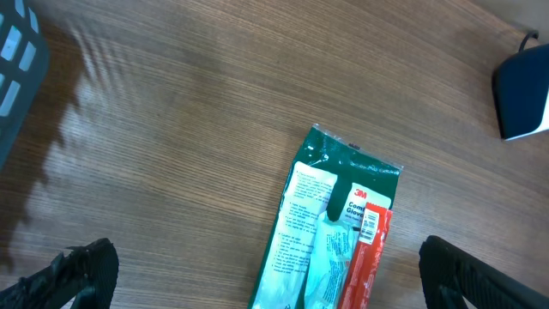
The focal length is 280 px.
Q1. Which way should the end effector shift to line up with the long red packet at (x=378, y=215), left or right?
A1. Pretty sure it's right.

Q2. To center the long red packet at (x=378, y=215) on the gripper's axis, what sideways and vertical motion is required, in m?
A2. Go 0.120 metres to the right and 0.132 metres down.

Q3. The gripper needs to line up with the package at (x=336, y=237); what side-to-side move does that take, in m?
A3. I'd say 0.065 metres to the right.

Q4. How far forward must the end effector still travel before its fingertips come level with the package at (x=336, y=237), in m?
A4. The package at (x=336, y=237): 0.157 metres.

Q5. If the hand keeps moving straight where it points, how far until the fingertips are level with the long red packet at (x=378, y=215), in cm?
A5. I'd say 18.9 centimetres.

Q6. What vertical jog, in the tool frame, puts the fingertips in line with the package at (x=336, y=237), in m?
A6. In the gripper frame, the vertical correction needed to align with the package at (x=336, y=237) is 0.136 metres down.

